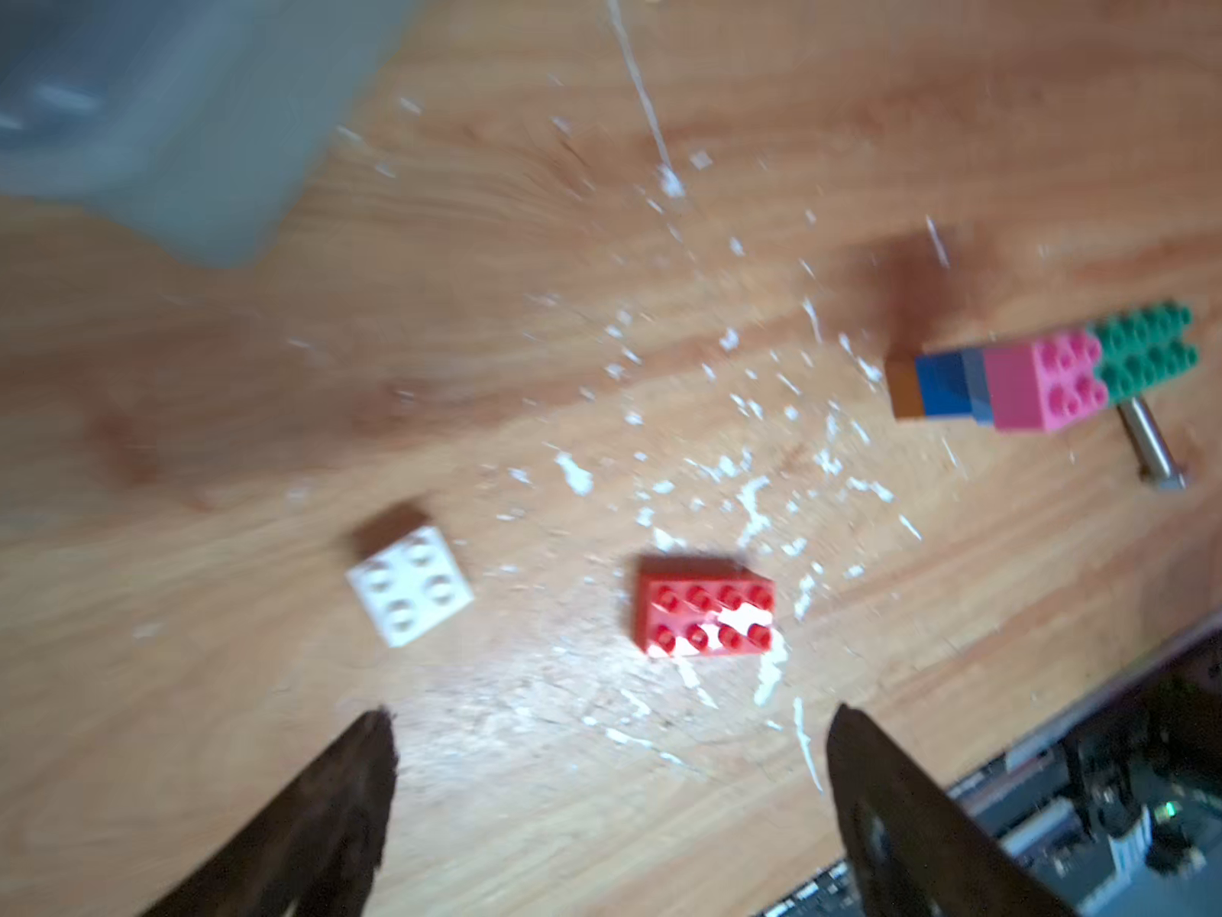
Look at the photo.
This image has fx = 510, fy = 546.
To spot the pink brick at column 1047, row 390 near the beginning of an edge-to-edge sweep of the photo, should the sweep begin at the left or right edge?
=> right
Would shifting the red lego brick at column 696, row 616 a little to the right in the picture bring it closer to the pink brick at column 1047, row 390 there?
=> yes
With zero at the image's left edge, would a horizontal ruler reading at the green brick at column 1143, row 351 exceed one at the red lego brick at column 696, row 616?
=> yes
Reading the photo as a north-up map, which of the green brick at column 1143, row 351 or the red lego brick at column 696, row 616 would you reach first when walking in from its southern edge?
=> the red lego brick
